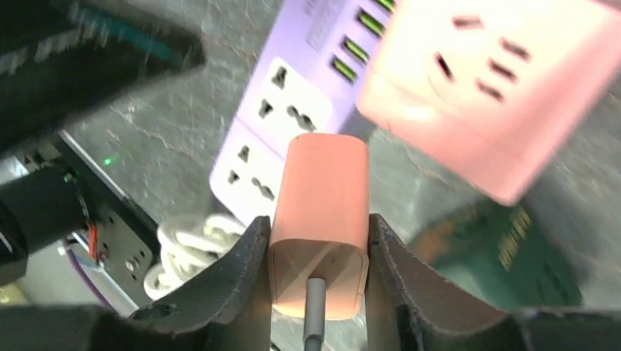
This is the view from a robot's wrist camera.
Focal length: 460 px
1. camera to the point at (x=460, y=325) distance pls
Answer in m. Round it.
0.07 metres
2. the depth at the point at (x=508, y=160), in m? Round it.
0.13 metres
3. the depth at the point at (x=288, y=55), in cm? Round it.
19 centimetres
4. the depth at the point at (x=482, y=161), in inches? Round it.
5 inches
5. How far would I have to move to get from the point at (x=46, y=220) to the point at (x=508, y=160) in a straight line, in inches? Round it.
14 inches
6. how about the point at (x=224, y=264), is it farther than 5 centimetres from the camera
yes
